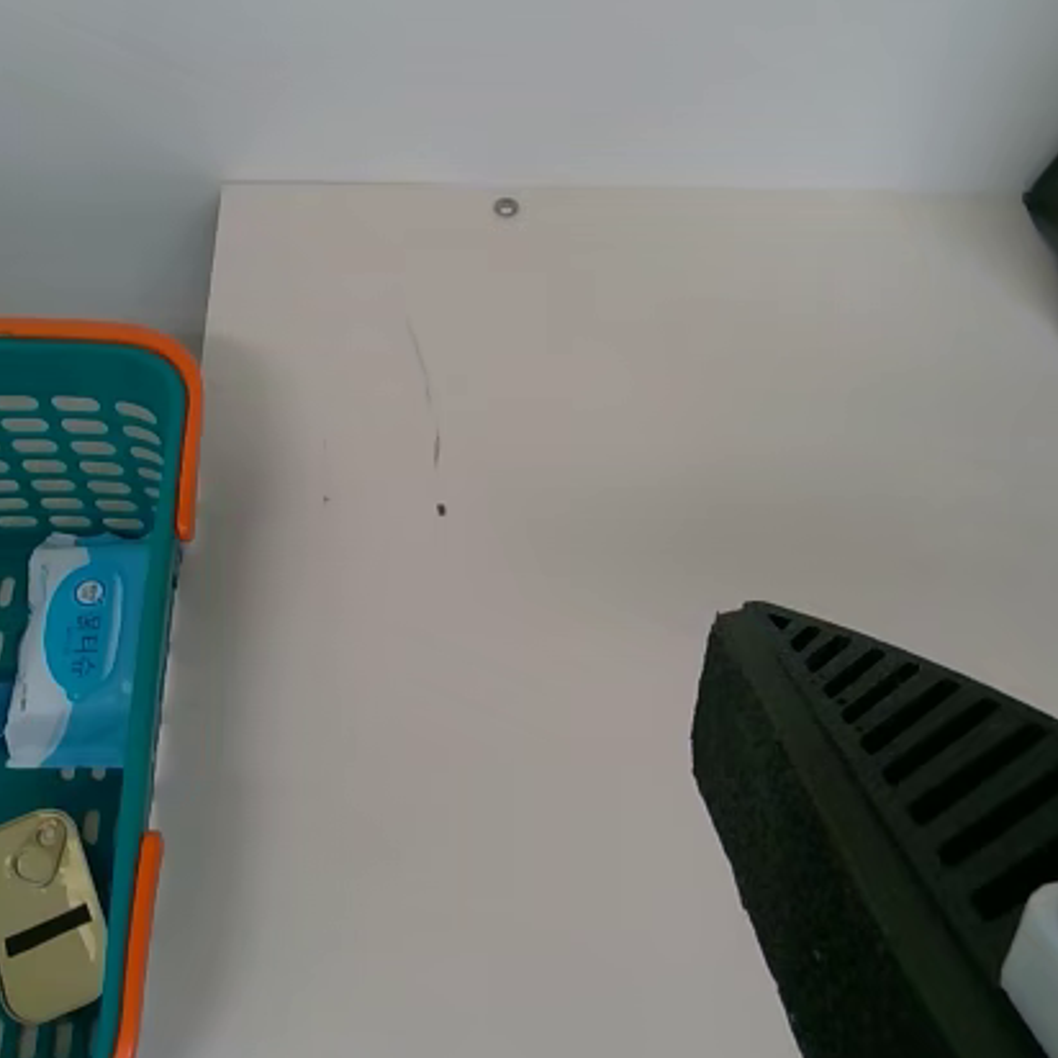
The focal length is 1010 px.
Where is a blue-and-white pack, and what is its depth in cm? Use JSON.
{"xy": [78, 661], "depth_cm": 55.6}
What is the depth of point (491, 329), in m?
0.553
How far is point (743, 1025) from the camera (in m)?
0.399
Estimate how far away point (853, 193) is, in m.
0.598
